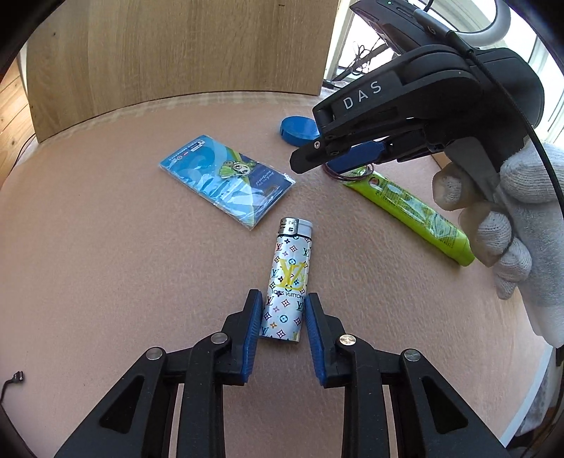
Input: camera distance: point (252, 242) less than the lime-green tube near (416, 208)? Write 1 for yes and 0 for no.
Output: 1
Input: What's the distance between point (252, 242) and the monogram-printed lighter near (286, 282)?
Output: 3.9 centimetres
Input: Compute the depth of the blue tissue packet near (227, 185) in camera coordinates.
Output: 15.8 centimetres
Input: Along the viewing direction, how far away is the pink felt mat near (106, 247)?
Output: 12.3 centimetres
